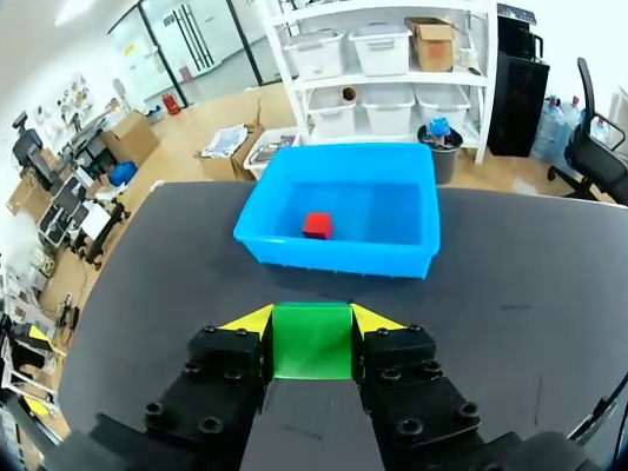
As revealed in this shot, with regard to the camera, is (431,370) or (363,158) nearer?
(431,370)

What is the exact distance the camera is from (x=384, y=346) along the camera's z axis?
7.4 cm

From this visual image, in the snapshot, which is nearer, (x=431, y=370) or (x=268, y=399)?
(x=431, y=370)

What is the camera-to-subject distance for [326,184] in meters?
0.385

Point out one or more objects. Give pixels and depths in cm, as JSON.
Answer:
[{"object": "box", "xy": [338, 254], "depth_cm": 25.4}, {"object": "green cube", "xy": [311, 342], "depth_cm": 9.7}, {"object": "red cube", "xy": [316, 226], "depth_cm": 30.8}]

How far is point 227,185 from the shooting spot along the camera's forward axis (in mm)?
468

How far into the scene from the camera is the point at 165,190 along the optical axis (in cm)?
52.4

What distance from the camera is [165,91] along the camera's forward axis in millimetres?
3191

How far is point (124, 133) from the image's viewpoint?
7.186ft

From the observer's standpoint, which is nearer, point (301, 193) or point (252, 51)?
point (301, 193)

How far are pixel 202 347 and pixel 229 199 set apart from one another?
0.398 m

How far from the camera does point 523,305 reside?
0.201 metres

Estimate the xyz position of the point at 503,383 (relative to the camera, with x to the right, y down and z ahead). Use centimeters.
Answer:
(19.0, 15.7, 16.4)

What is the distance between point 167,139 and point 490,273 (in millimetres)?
3494

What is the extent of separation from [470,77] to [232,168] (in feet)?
4.959

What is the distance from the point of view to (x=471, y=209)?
0.970ft

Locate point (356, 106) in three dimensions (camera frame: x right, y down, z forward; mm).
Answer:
(258, -791, 1373)

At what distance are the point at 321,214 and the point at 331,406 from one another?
22.7cm
